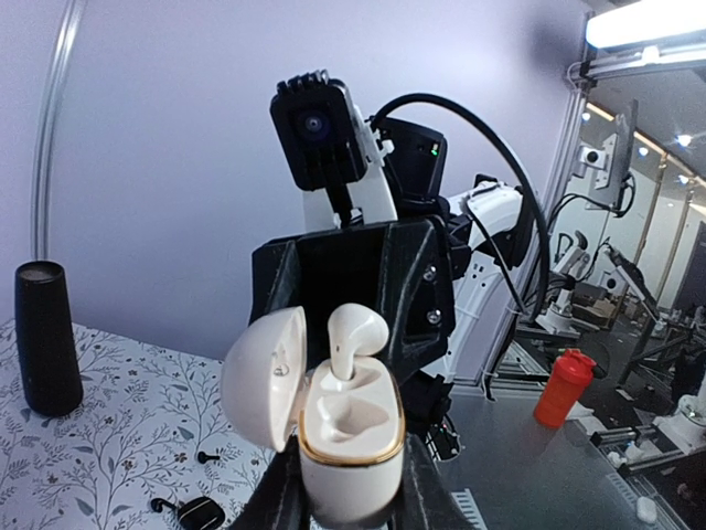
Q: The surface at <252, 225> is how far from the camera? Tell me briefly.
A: Depth: 66.2 centimeters.
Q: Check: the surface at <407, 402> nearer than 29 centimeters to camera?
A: no
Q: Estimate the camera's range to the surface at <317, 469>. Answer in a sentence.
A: The surface at <317, 469> sits about 6.3 centimeters away.
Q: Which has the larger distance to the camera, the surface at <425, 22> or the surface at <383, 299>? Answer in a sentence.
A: It's the surface at <425, 22>.
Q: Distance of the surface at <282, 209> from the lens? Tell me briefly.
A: 65.9 centimeters.
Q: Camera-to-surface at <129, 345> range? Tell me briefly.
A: Maybe 62.4 centimeters.
